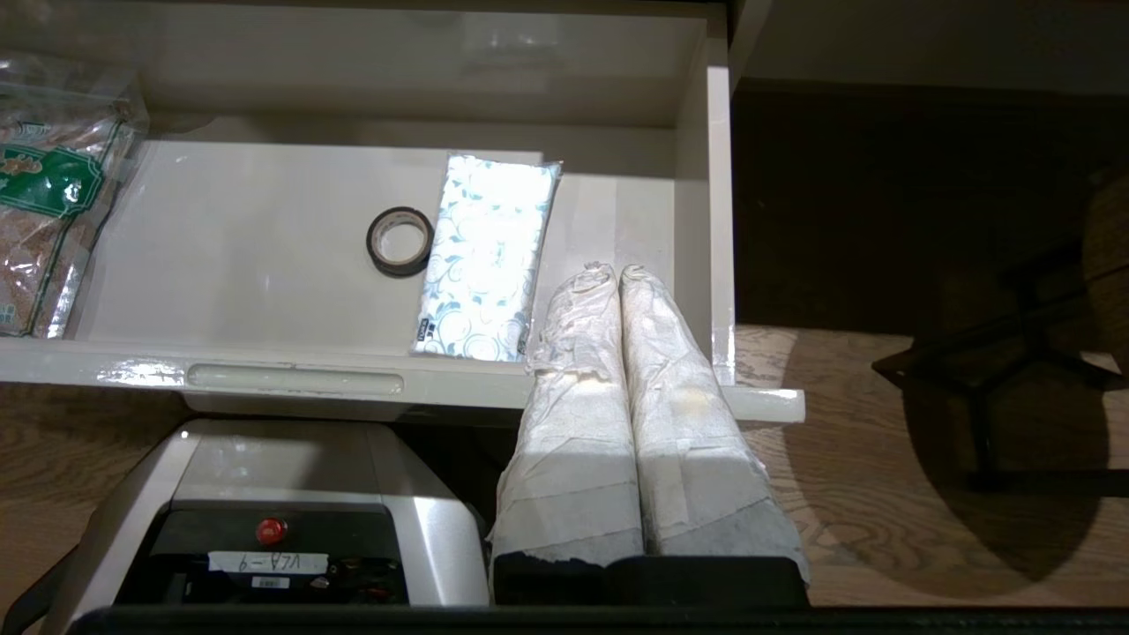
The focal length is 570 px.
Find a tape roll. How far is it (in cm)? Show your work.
Position in the image: (398, 217)
Edges: (391, 276), (406, 207)
Apparent span = √((406 − 391)² + (276 − 207)²) = 71 px
Physical span ≈ 7.0 cm
Distance from the camera = focal length × physical span ÷ apparent span = 570 × 7.0 ÷ 71 = 56.2 cm
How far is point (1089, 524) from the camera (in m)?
0.838
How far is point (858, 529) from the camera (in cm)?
83.8
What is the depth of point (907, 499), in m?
0.848
